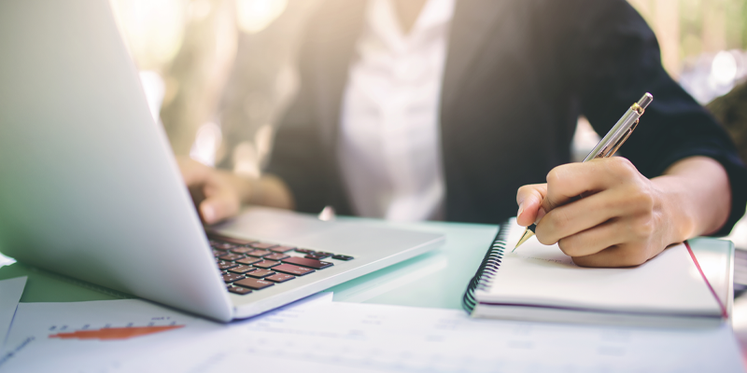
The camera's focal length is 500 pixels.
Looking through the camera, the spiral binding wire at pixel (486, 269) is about 12.5 inches away.
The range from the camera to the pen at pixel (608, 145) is 12.7 inches.
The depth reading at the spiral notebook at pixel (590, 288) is 11.0 inches.
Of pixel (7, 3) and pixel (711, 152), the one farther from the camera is pixel (711, 152).
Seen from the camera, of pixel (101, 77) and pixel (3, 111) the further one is pixel (3, 111).
